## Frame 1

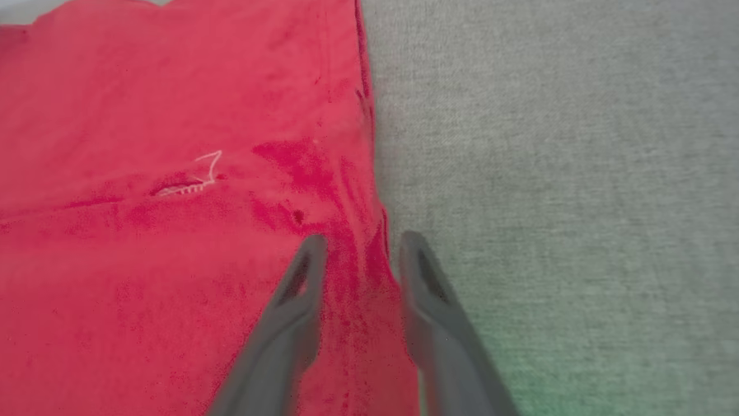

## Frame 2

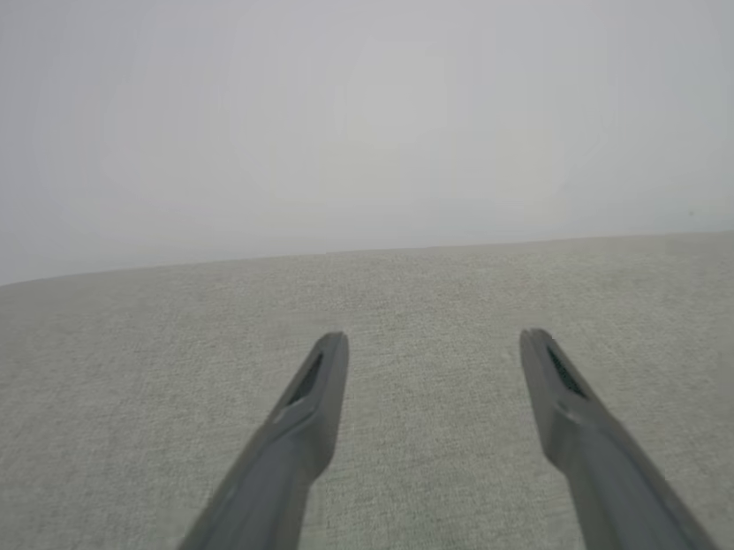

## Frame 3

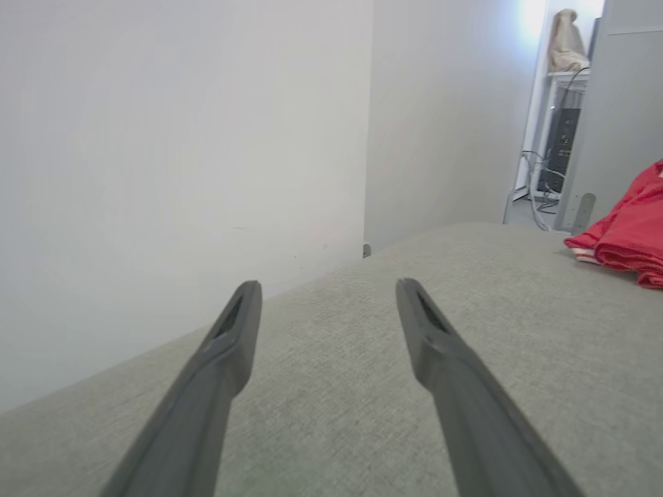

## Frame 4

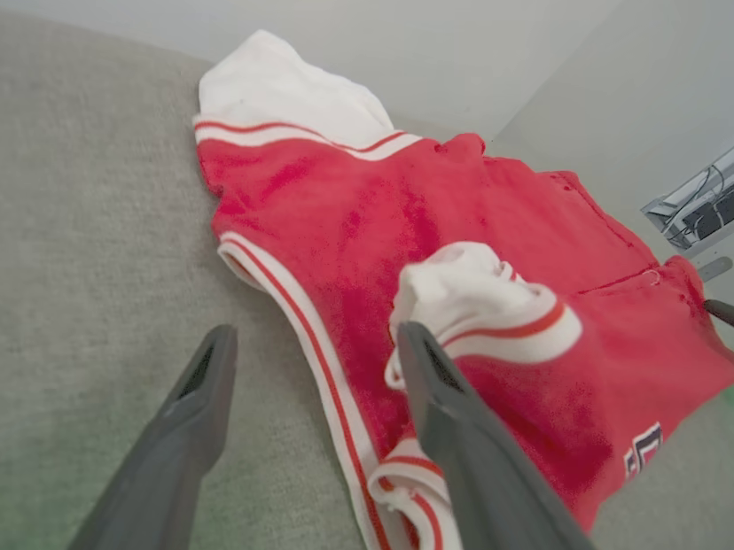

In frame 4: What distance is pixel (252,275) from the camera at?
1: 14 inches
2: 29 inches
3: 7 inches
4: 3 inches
3
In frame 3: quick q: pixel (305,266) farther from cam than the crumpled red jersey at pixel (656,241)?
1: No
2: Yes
2
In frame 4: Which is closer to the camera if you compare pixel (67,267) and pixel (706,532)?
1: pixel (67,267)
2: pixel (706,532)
1
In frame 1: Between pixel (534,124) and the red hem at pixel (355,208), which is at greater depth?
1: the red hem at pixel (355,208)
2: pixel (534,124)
2
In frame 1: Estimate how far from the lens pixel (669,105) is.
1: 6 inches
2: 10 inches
1
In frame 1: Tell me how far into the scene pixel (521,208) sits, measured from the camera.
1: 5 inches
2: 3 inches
1
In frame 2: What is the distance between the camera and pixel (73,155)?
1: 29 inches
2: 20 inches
2
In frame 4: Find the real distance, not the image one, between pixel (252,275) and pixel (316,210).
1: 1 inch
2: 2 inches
2
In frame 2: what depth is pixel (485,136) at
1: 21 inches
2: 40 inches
1
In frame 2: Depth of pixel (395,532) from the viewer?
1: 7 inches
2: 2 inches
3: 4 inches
1
